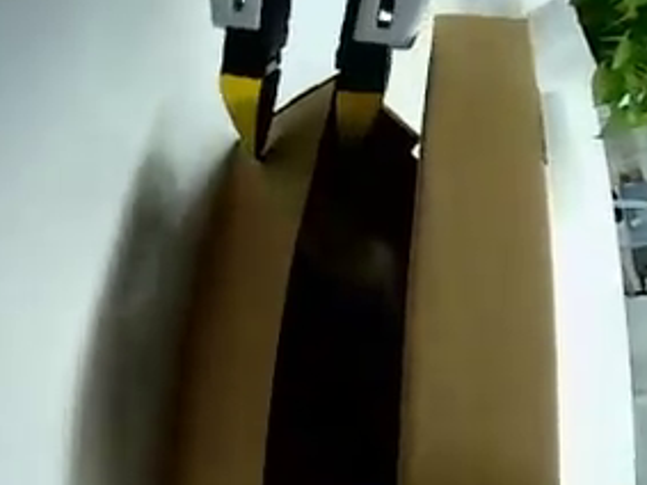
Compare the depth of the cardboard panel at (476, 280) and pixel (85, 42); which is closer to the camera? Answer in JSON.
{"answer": "cardboard panel at (476, 280)"}
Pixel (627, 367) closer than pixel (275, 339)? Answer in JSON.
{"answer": false}
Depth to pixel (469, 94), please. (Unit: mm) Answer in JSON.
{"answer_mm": 170}
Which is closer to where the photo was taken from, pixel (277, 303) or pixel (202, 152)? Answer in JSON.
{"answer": "pixel (277, 303)"}
